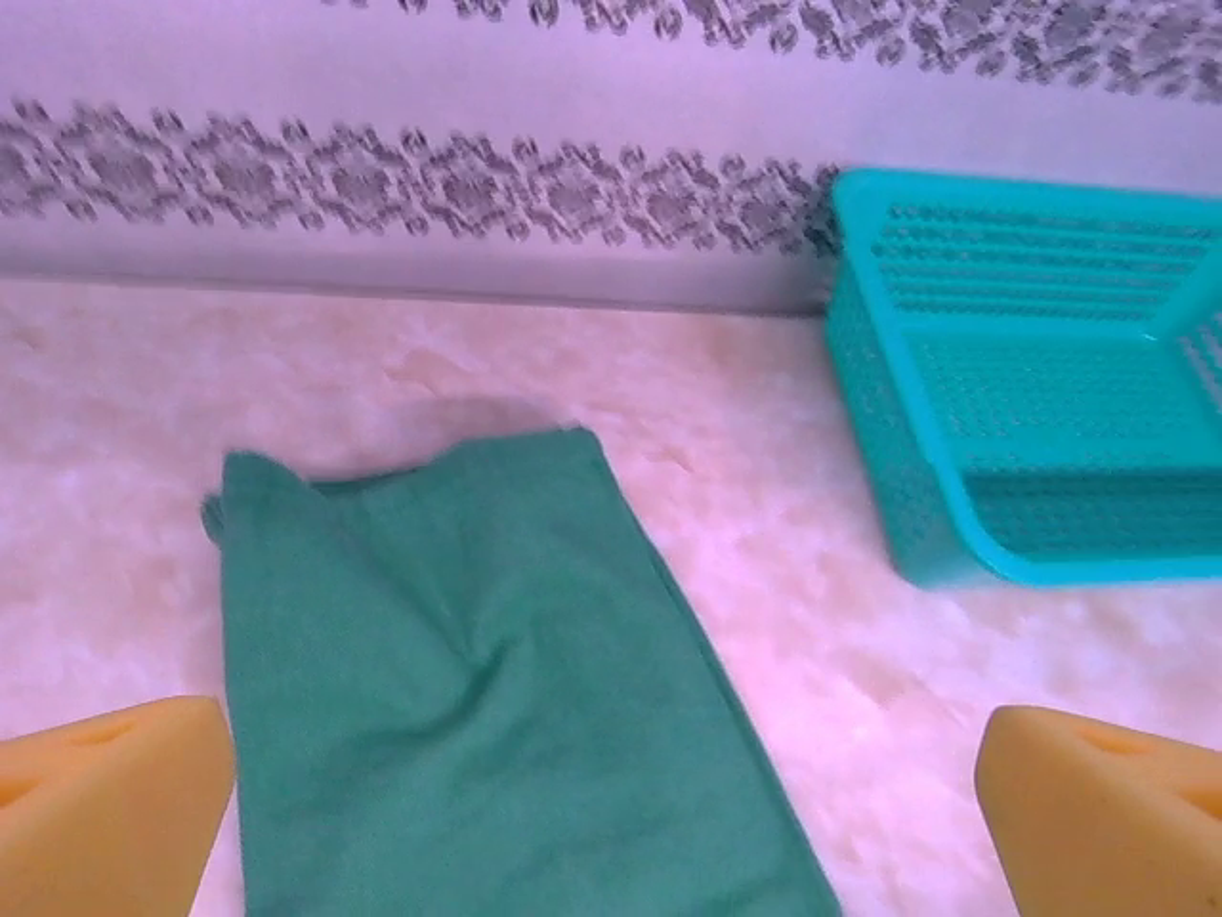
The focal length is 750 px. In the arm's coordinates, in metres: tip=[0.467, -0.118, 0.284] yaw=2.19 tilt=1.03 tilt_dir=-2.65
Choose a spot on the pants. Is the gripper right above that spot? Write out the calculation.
Pants: pixel (478, 669)
Where the gripper would land: (467, 875)
Gap right in the picture ≈ -0.005 m
Gap up in the picture ≈ 0.083 m
Picture right, in the arm's axes = (cos(yaw), sin(yaw)) = (cos(2.19), sin(2.19)) = (-0.580, 0.814)
Picture up, in the arm's axes = (-sin(yaw), cos(yaw)) = (-0.814, -0.580)
Move = gap right × picture right + gap up × picture up = -0.005 × (-0.580, 0.814) + 0.083 × (-0.814, -0.580) = (-0.065, -0.052) m
Goal = tip + move = (0.467, -0.118) + (-0.065, -0.052) = (0.402, -0.170) m
Distance to move = √((-0.065)² + (-0.052)²) = 0.083 m
Lined up (within 0.02 m)? 0.083 ≥ 0.02, so no
